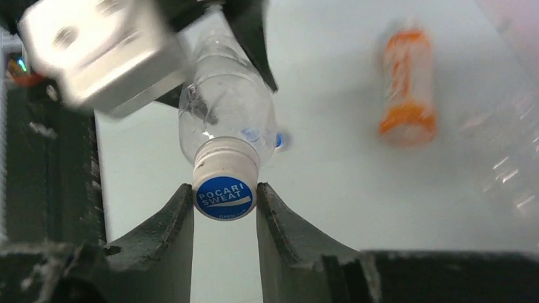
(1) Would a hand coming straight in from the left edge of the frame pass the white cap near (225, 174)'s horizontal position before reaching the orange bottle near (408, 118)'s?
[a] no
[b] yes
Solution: [b] yes
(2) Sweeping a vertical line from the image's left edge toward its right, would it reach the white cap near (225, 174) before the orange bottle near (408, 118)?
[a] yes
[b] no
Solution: [a] yes
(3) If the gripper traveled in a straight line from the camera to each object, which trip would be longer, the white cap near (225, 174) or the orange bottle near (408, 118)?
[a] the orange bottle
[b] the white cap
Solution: [a] the orange bottle
